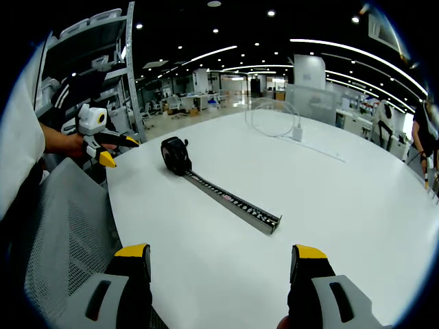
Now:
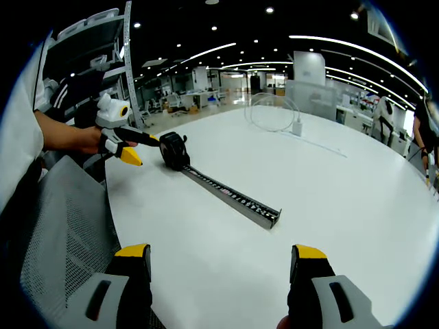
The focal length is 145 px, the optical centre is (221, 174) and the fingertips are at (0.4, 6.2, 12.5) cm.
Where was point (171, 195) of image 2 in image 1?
[172, 199]
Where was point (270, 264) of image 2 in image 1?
[270, 267]
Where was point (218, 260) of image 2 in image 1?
[217, 261]
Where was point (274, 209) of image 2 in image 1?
[274, 215]
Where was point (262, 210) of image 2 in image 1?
[263, 216]
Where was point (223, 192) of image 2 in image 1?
[224, 198]
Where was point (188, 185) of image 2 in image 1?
[189, 190]
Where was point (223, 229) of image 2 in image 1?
[225, 234]
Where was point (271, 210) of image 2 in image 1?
[271, 216]
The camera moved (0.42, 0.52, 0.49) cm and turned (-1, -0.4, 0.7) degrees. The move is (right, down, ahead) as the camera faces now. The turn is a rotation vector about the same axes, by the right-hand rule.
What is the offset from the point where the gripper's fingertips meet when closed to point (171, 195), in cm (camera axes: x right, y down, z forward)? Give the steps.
In image 1: (172, 199)
Lens distortion: small
Corrected for the turn = (172, 199) rotated by (1, 0.4, -0.7) degrees = (174, 197)
Shift in x = 174 - 171 = 3 px, too small to triangulate
Depth ≈ 26.4 cm
Right of the camera ≈ -9.5 cm
Down from the camera ≈ 4.1 cm
Offset = (right, down, depth) - fingertips = (-9.5, 4.1, 26.4) - (0.4, 6.2, 12.5) = (-9.9, -2.1, 13.9) cm
Would the fingertips close on that exact spot? no
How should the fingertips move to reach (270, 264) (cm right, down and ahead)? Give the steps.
In image 1: (270, 267)
Lens distortion: too large to triangulate
Depth ≈ 14.7 cm
Right of the camera ≈ 6.0 cm
Down from the camera ≈ 11.1 cm
Offset = (right, down, depth) - fingertips = (6.0, 11.1, 14.7) - (0.4, 6.2, 12.5) = (5.6, 4.9, 2.2) cm
Would the fingertips close on that exact spot? no
